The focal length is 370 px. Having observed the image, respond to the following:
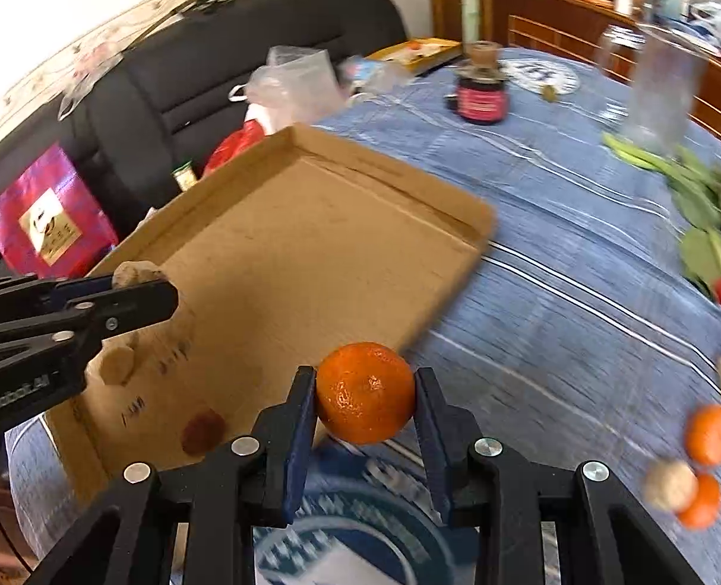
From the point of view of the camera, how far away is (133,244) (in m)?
0.244

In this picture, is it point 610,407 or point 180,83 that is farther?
point 180,83

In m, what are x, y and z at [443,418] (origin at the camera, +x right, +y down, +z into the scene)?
(0.022, 0.034, 0.091)

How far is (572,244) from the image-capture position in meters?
0.237

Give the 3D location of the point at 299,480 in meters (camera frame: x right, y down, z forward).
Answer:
(-0.015, 0.046, 0.080)

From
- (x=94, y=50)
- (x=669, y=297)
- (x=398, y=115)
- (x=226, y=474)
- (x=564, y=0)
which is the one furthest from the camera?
(x=94, y=50)

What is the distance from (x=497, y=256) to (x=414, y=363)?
0.100m

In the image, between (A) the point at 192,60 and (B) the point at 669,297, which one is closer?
(B) the point at 669,297

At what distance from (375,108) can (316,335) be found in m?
0.277

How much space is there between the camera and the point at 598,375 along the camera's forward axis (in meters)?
0.180

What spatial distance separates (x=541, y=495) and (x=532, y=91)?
477mm

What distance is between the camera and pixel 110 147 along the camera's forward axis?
0.758 meters

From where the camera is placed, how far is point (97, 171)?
0.763m

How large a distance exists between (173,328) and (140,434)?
3.06 inches

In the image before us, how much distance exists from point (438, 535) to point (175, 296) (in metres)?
0.170

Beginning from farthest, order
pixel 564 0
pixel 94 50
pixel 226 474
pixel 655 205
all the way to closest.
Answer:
pixel 94 50 → pixel 564 0 → pixel 655 205 → pixel 226 474

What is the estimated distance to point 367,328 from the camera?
0.219 meters

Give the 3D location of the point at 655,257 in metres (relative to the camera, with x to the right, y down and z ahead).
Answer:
(0.227, -0.025, 0.212)

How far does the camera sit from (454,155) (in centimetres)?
31.2

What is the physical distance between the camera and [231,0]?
79.3 cm

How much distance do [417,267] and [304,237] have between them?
0.285 feet

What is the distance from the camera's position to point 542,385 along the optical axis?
0.605 ft
